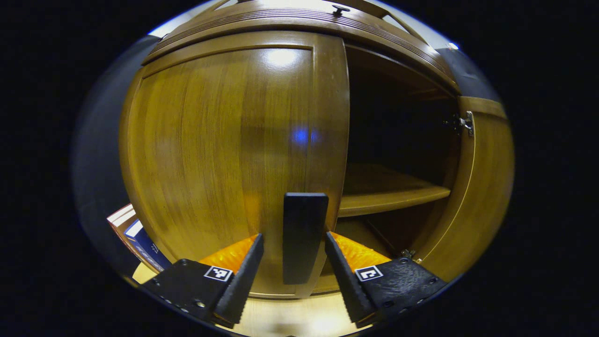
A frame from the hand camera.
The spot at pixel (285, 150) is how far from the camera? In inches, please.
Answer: 4.5 in
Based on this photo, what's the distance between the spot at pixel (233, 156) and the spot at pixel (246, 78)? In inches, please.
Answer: 2.9 in
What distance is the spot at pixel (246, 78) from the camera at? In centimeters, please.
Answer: 9.6 cm
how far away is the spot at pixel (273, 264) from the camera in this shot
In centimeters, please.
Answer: 15.0 cm
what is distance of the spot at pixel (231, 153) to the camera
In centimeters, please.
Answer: 11.2 cm
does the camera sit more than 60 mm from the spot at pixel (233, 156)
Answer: Yes
